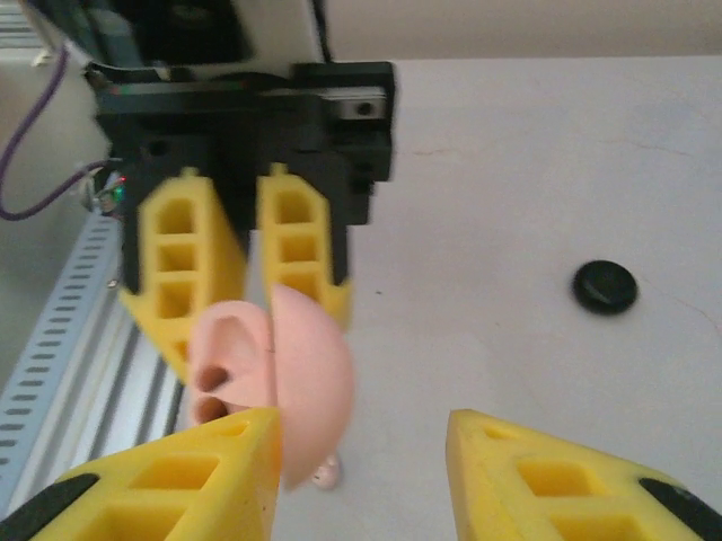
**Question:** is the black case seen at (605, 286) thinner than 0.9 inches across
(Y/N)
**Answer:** N

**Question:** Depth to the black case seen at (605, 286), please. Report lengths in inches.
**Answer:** around 13.8 inches

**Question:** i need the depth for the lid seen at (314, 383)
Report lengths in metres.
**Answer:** around 0.094 metres

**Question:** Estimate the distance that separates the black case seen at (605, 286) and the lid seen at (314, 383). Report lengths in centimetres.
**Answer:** around 32.9 centimetres

